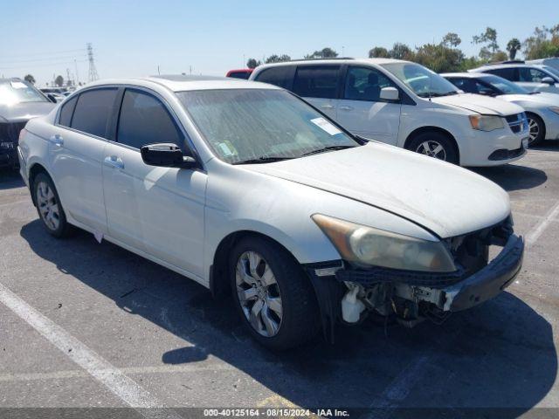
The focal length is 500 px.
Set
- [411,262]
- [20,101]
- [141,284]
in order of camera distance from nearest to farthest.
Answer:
1. [411,262]
2. [141,284]
3. [20,101]

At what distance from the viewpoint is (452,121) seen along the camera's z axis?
6.97 m

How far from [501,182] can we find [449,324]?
4645mm

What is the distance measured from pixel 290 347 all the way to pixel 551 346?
166 cm

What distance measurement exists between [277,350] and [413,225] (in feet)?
3.76

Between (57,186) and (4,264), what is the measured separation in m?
0.87

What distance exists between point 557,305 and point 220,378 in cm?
252

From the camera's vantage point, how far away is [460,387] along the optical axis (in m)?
2.78

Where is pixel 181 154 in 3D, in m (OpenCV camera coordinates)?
(-0.66, -0.37, 3.34)

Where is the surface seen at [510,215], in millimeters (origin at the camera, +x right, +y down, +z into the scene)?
(1524, 37, 3289)

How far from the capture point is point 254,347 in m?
3.20

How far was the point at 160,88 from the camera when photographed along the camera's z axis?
3828 millimetres

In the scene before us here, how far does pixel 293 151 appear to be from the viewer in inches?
143

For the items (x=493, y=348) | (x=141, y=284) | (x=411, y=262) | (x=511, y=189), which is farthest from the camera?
(x=511, y=189)

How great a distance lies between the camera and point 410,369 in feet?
9.66

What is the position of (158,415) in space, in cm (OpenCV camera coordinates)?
(-63, 108, 261)

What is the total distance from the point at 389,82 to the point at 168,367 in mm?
5717

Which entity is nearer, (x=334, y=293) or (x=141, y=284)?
(x=334, y=293)

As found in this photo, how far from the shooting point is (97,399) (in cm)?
275

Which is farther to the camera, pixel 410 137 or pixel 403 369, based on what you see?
pixel 410 137

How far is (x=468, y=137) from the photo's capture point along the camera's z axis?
6.90 metres

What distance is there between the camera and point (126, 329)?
11.4ft

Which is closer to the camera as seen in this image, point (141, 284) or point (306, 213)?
point (306, 213)
